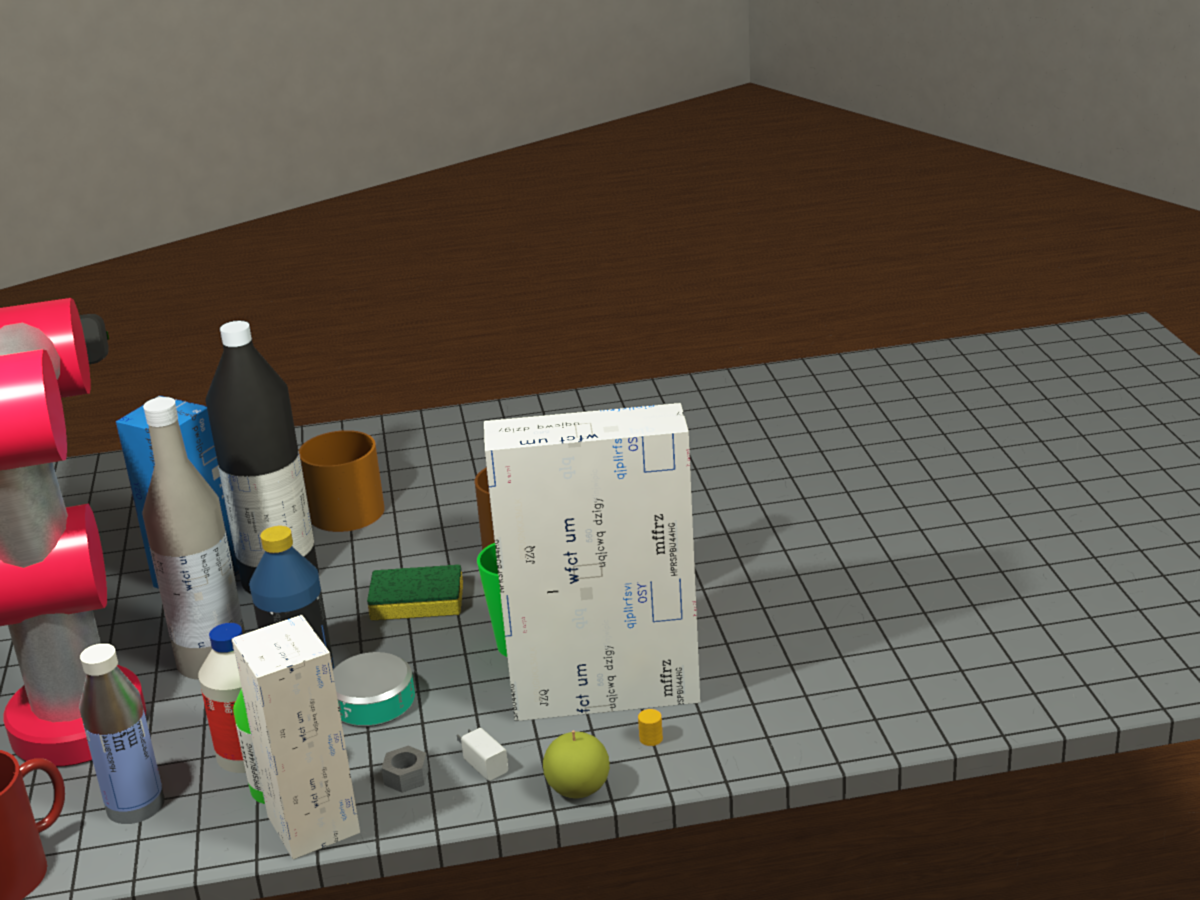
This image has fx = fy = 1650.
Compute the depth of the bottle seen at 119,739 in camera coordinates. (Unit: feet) I'd estimate 4.8 ft.
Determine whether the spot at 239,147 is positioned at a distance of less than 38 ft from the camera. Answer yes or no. Yes.
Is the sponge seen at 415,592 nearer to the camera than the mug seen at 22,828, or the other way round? It looks like the mug is nearer.
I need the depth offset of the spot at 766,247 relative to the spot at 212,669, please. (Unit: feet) by 9.7 ft
